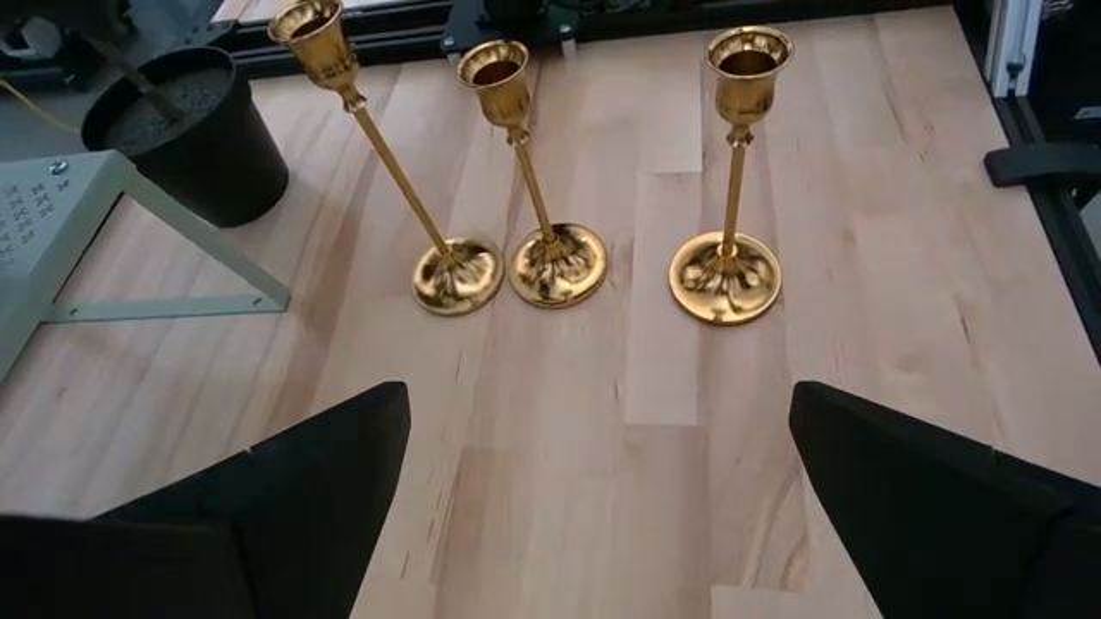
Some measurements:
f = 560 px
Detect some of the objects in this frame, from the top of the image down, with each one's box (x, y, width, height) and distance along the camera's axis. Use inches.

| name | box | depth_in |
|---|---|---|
| gold candlestick holder | [268, 0, 236, 316] | 14.9 |
| gold candlestick holder | [669, 26, 124, 299] | 13.2 |
| gold candlestick holder | [458, 41, 149, 267] | 14.3 |
| black plant pot | [81, 48, 208, 179] | 16.1 |
| gray metal stand | [0, 151, 289, 227] | 10.5 |

